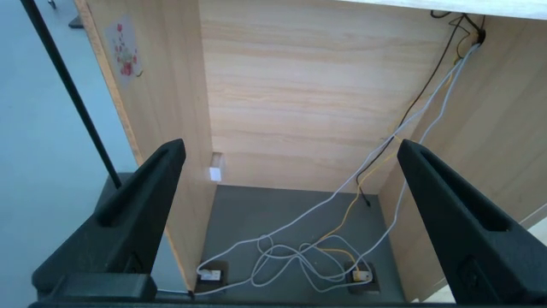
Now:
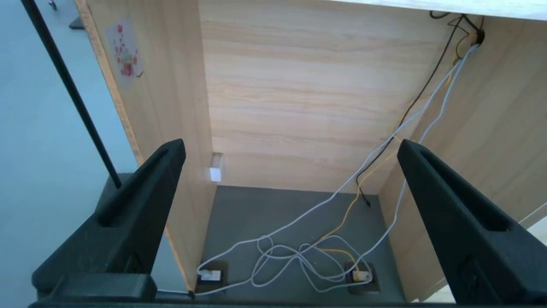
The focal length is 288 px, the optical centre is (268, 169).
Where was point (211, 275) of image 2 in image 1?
[211, 274]
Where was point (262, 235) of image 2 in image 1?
[262, 235]
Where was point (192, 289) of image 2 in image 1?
[192, 289]
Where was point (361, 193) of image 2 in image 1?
[362, 193]
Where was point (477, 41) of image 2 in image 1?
[478, 41]
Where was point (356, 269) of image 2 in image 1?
[356, 268]
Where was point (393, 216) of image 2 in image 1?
[393, 216]
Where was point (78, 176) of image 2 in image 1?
[77, 176]
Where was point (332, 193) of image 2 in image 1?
[332, 193]
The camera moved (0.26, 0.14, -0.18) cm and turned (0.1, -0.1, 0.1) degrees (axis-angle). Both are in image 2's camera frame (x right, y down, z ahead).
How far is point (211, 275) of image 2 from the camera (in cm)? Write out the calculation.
Same point in image 1: (211, 274)
Lens distortion: small
Without the rotation = (211, 274) rotated by (-0.1, 0.1, -0.1) degrees = (212, 275)
Shift in x = 212 - 211 = 1 px, too small to triangulate
Depth by eye ≈ 100.6 cm
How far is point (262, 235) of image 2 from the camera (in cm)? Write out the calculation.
Same point in image 1: (262, 235)
Lens distortion: small
Without the rotation = (262, 235) rotated by (-0.1, 0.1, -0.1) degrees = (263, 236)
Shift in x = 263 - 262 = 1 px, too small to triangulate
Depth by eye ≈ 110.9 cm
